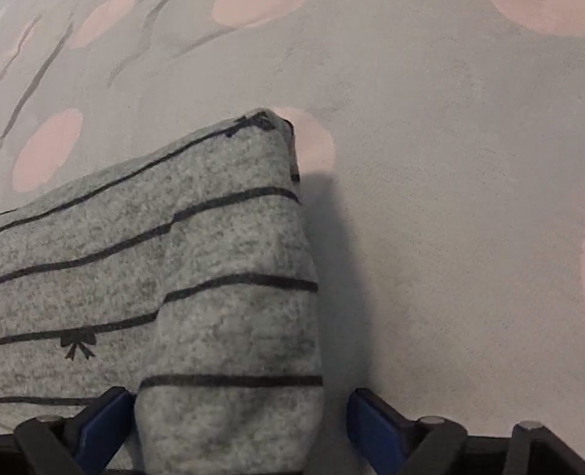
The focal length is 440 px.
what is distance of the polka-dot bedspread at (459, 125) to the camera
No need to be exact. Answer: approx. 7in
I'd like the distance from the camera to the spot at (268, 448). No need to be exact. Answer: approx. 4in
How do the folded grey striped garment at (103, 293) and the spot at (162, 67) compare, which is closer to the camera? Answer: the folded grey striped garment at (103, 293)
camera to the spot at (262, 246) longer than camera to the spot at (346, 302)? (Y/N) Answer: N
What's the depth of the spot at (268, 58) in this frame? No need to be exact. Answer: approx. 9in
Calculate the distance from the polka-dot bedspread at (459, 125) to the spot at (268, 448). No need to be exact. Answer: approx. 6in
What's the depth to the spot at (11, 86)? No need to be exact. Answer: approx. 15in
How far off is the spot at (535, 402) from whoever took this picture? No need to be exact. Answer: approx. 5in
